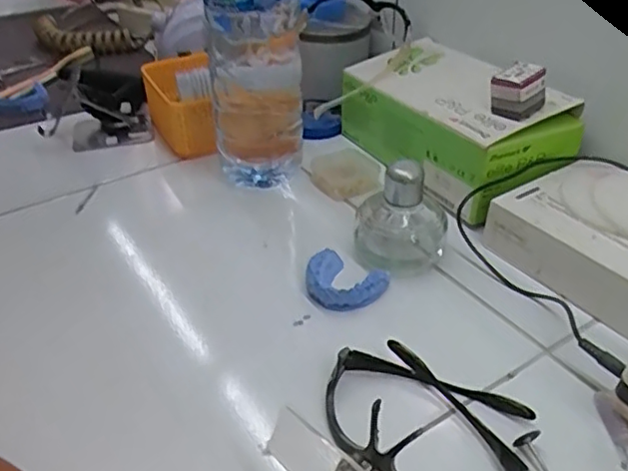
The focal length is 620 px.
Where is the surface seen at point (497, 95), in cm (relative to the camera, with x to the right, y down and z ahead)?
(15.4, -11.7, 51.9)

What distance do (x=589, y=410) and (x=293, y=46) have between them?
1.237 feet

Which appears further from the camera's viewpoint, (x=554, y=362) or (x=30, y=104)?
(x=30, y=104)

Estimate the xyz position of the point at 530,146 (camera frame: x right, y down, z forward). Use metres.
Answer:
(0.184, -0.076, 0.529)

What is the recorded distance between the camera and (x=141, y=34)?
975 millimetres

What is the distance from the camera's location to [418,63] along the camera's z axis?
2.134 feet

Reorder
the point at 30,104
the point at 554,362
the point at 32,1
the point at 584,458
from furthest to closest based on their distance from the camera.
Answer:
the point at 32,1, the point at 30,104, the point at 554,362, the point at 584,458

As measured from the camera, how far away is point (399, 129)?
1.985ft

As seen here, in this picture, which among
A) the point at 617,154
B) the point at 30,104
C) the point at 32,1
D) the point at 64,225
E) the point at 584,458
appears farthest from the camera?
the point at 32,1

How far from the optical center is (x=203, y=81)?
0.638 meters

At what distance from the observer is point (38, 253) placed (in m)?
0.625

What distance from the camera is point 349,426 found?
1.288 feet

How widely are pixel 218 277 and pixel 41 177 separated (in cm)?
24.7

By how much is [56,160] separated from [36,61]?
294 millimetres

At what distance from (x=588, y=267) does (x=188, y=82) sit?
0.422m

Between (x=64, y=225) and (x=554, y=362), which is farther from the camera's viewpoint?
(x=64, y=225)

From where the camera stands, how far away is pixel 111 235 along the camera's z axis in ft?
2.188

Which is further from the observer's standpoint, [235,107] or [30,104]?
[30,104]

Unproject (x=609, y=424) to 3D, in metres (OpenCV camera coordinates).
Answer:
(0.179, 0.115, 0.377)

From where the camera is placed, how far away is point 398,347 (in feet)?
1.357

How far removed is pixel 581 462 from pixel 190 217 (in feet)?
1.514

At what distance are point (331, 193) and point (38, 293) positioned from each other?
343mm

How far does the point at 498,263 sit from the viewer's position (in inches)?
19.29
